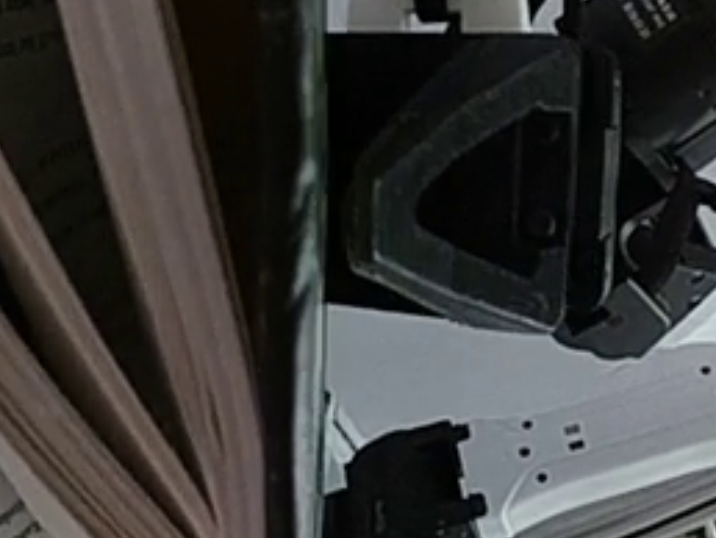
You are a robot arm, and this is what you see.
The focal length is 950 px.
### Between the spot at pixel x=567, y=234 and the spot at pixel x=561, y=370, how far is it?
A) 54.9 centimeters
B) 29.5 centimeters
A

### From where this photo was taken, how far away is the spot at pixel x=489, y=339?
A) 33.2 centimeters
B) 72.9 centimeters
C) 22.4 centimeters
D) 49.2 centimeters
B

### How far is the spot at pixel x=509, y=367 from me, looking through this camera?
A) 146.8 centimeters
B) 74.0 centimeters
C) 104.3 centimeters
B

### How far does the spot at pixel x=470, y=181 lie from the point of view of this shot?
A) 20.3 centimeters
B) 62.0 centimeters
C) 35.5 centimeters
A

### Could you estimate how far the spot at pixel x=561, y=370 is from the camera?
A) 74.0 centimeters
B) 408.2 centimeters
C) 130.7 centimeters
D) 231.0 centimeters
A

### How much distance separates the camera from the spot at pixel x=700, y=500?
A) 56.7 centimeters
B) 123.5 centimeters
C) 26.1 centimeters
A

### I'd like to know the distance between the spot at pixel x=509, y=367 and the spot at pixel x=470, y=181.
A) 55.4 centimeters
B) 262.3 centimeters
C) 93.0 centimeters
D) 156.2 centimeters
A

